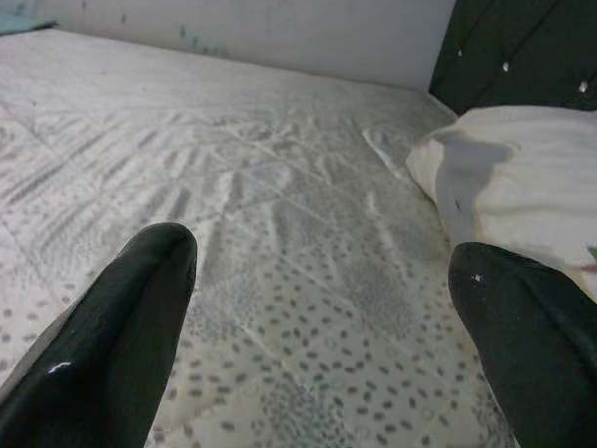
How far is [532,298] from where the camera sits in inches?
2.81

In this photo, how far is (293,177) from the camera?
0.60 m

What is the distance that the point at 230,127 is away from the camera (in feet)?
2.43

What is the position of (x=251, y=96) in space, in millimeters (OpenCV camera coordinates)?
(-110, -300, 953)

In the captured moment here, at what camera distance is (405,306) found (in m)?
0.39

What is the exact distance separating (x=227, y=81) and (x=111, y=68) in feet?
0.90

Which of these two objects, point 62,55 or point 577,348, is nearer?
point 577,348

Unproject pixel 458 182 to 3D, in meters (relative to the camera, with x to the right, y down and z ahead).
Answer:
(0.188, -0.048, 0.471)

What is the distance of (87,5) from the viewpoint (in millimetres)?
1243

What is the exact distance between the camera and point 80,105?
707mm

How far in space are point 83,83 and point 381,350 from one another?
81.0 centimetres

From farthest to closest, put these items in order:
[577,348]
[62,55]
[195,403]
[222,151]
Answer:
[62,55], [222,151], [195,403], [577,348]

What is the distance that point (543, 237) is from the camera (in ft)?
1.05

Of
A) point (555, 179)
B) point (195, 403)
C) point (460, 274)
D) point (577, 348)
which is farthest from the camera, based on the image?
point (555, 179)

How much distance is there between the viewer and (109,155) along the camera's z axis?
55.6 cm

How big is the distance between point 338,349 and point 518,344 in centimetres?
26.3

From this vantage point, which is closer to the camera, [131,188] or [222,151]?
[131,188]

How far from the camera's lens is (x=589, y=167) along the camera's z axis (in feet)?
1.15

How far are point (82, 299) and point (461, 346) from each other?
0.35 m

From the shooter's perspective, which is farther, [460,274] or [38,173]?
[38,173]

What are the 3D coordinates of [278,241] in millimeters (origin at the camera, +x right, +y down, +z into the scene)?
(-22, 20, 443)

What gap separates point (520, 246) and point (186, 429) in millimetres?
287

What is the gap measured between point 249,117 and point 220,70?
1.347 feet
